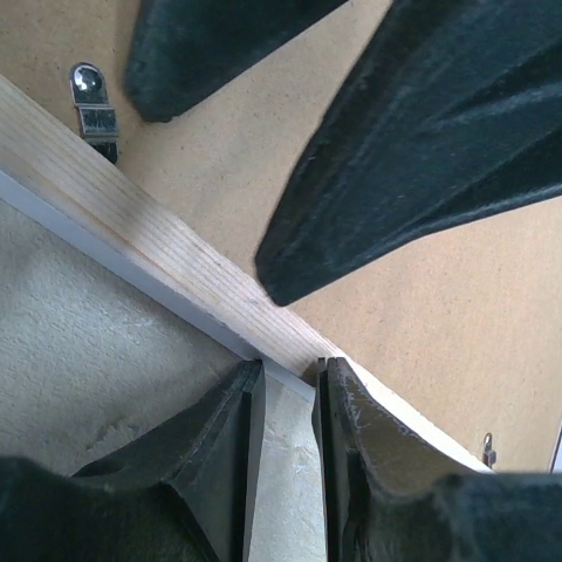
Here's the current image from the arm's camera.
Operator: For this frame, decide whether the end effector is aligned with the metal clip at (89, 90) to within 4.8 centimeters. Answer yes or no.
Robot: no
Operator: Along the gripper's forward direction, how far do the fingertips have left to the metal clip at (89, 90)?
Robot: 2.4 centimeters
